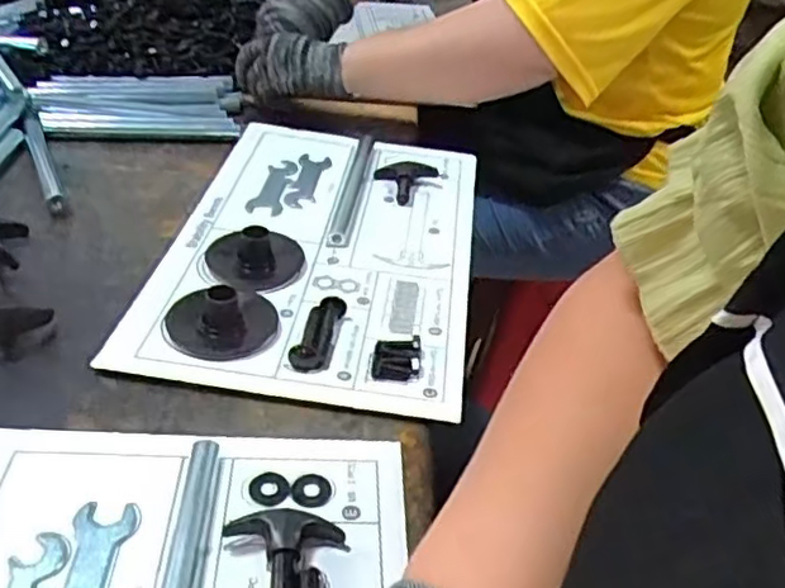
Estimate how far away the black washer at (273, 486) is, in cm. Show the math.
Edge pixels: (248, 489), (290, 489)
Actual span ≈ 2.2 cm
Span in pixels = 290 - 248 = 42 px
Focal length ≈ 770 px
Distance from the camera = focal length × actual span / span in pixels = 770 × 2.2 / 42 = 40.3 cm
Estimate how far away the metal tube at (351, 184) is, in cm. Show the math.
Edge pixels: (366, 135), (335, 246)
Actual span ≈ 10.2 cm
Span in pixels = √((366 - 335)² + (246 - 135)²) = 115 px
Distance from the camera = focal length × actual span / span in pixels = 770 × 10.2 / 115 = 68.3 cm
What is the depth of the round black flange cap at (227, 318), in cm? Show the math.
Edge pixels: (163, 323), (279, 323)
Actual span ≈ 7.6 cm
Span in pixels = 279 - 163 = 116 px
Distance from the camera = focal length × actual span / span in pixels = 770 × 7.6 / 116 = 50.4 cm
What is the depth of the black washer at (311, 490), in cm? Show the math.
Edge pixels: (291, 490), (332, 490)
Actual span ≈ 2.2 cm
Span in pixels = 332 - 291 = 41 px
Distance from the camera = focal length × actual span / span in pixels = 770 × 2.2 / 41 = 41.3 cm
